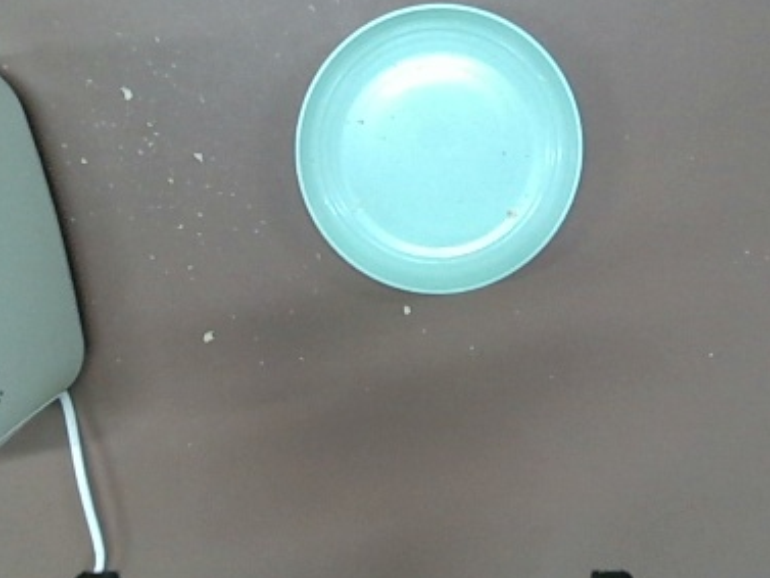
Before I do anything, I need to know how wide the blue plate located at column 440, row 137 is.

0.197 m

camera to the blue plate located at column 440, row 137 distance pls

0.561 m

